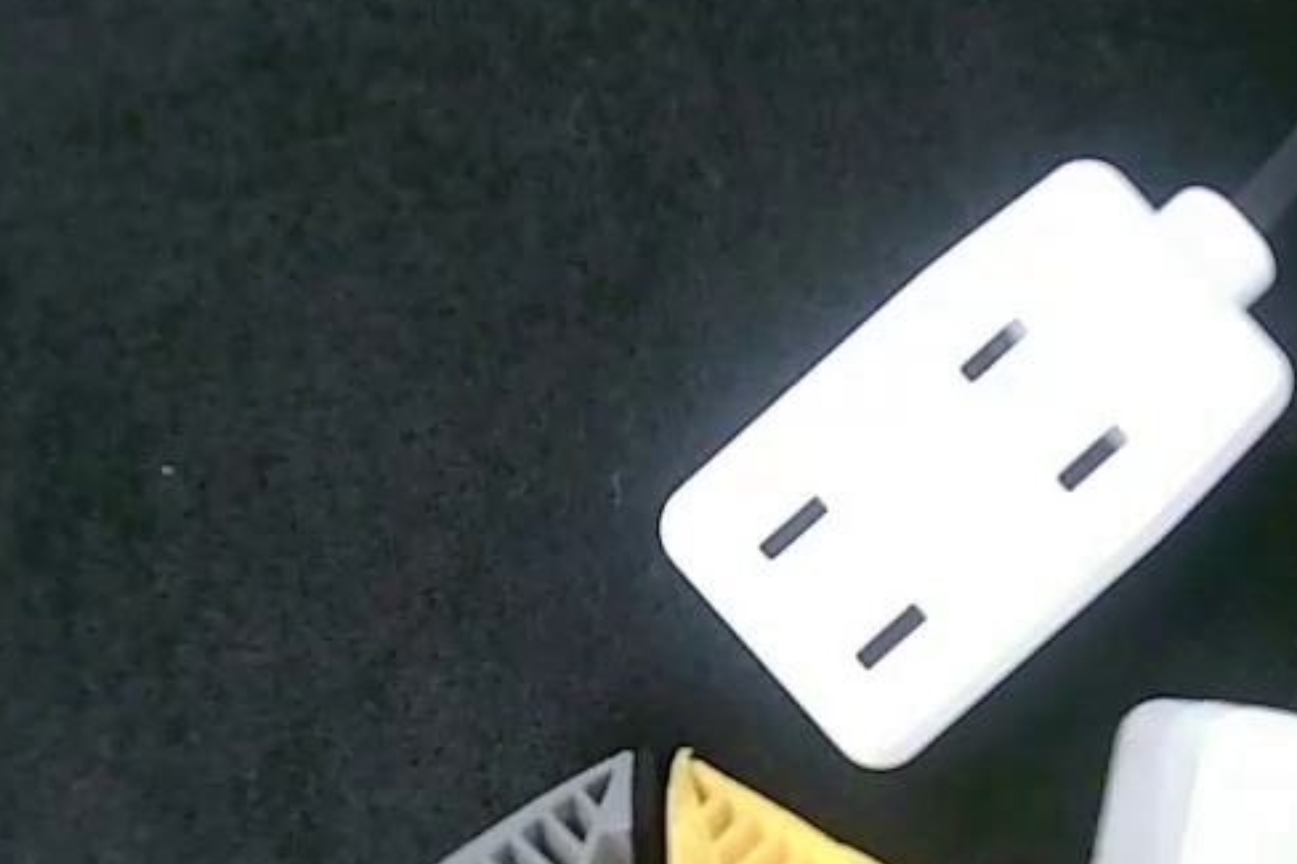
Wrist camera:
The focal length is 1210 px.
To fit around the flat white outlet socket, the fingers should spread 2.9 cm.
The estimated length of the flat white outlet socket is 5.5 cm.
